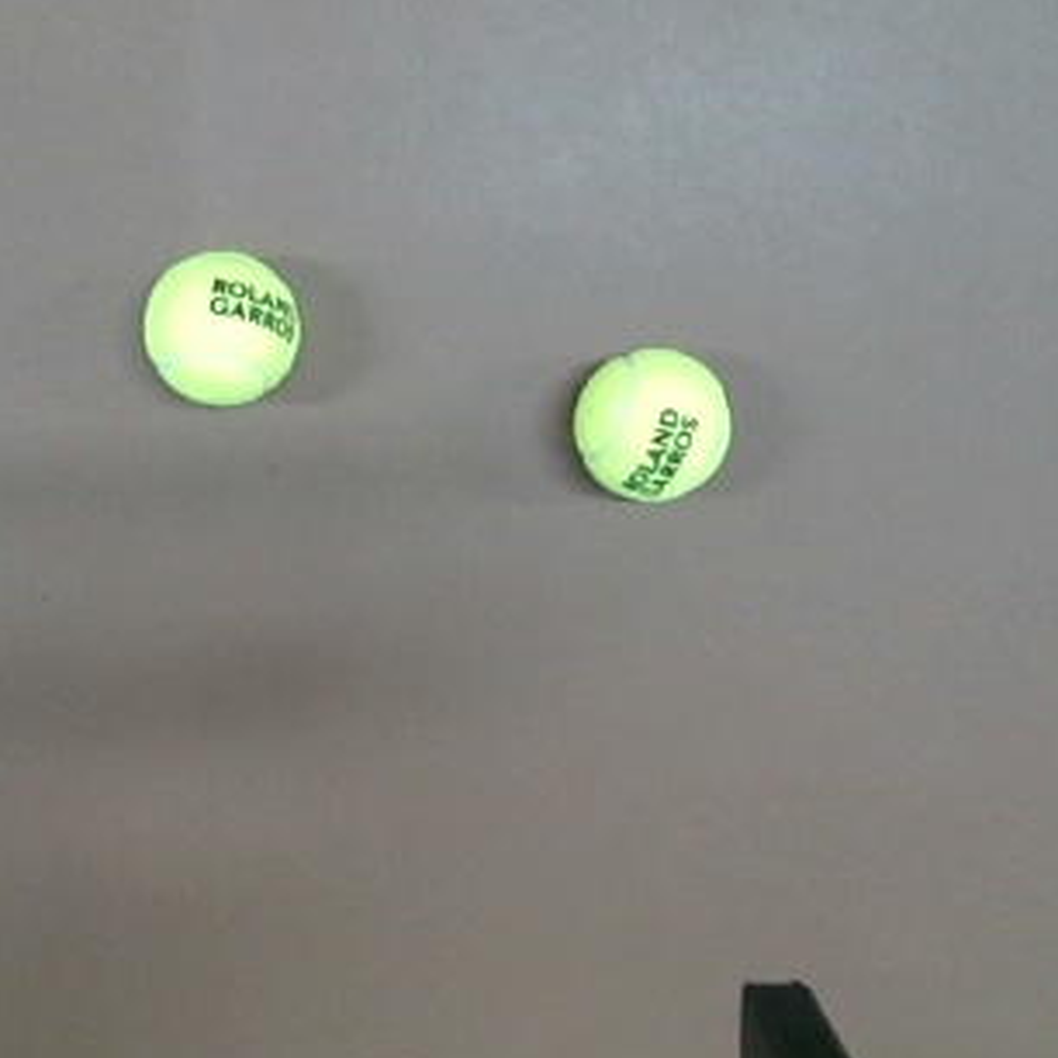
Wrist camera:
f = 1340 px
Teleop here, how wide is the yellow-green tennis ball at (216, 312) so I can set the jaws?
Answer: 65 millimeters
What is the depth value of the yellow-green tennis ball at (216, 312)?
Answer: 567 millimeters
